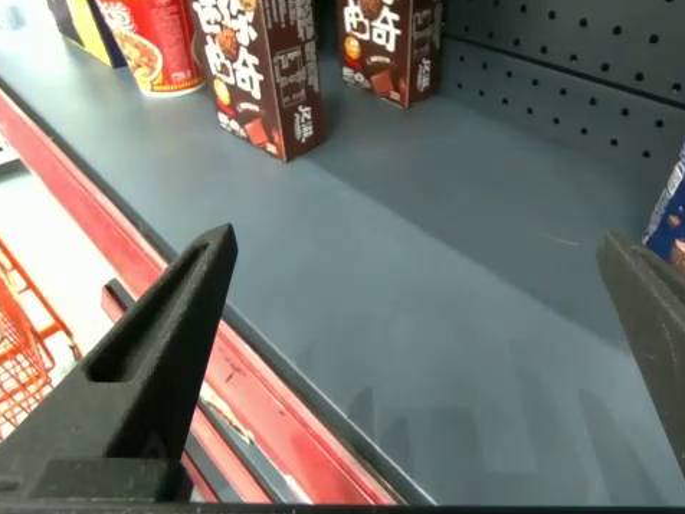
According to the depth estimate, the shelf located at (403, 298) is twenty-four centimetres from the camera.
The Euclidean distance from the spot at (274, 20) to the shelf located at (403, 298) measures eighteen centimetres.
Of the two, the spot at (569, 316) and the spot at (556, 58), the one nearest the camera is the spot at (569, 316).
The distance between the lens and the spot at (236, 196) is thirty-two centimetres.
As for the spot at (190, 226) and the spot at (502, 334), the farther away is the spot at (190, 226).
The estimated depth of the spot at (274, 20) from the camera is twenty-nine centimetres.
